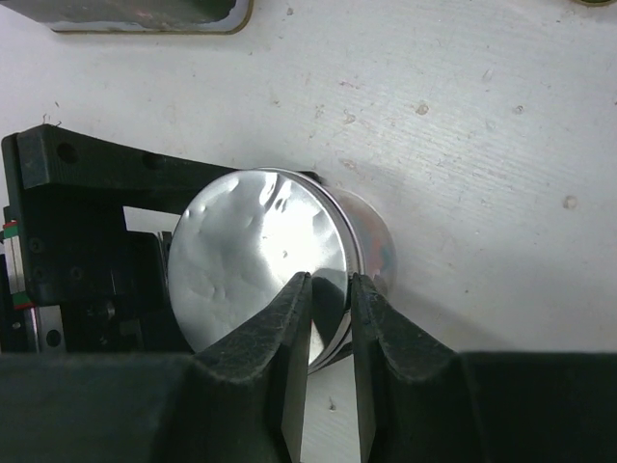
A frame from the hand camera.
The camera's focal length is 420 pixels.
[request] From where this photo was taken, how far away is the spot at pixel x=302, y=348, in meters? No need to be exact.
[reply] It's roughly 0.11 m from the lens.
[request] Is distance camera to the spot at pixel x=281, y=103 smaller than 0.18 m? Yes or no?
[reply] no
